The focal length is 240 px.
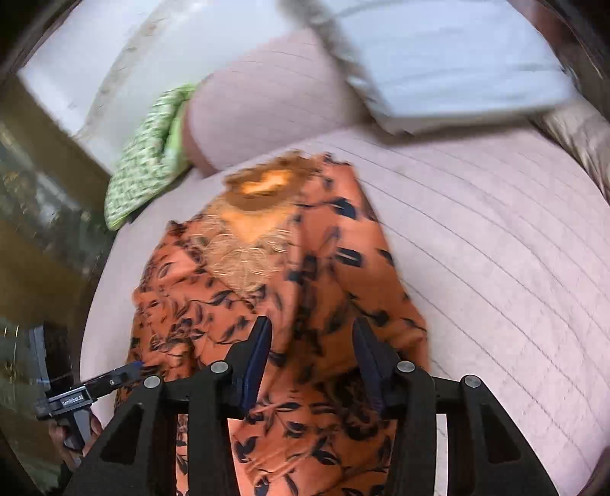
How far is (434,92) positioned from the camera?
200 mm

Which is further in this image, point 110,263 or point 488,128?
point 110,263

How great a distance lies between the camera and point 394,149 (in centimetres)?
30.4

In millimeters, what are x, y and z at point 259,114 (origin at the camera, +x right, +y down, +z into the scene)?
(-99, -305, 425)

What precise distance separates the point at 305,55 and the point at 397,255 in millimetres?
420

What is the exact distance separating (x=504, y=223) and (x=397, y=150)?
0.610 ft

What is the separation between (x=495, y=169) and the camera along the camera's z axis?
0.694 feet

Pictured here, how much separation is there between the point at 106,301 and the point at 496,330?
2.914 ft

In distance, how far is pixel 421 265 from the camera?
0.210 m

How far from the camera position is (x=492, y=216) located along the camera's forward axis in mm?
192

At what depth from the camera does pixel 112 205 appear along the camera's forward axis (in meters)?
0.645

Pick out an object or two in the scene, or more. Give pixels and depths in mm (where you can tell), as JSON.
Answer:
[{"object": "pale pink quilted cushion", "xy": [270, 102], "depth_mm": 406}, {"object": "garment", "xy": [336, 267]}, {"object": "green patterned cloth", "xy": [149, 163], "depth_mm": 539}, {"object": "light blue pillow", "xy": [438, 64]}]

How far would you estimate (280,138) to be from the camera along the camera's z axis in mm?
450

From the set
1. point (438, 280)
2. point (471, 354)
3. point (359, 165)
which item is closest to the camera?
point (471, 354)

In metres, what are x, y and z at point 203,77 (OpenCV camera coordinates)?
(-0.373, -0.657, 0.601)

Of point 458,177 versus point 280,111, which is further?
point 280,111

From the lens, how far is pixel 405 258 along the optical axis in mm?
220

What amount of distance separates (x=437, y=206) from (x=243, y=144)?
0.426 m
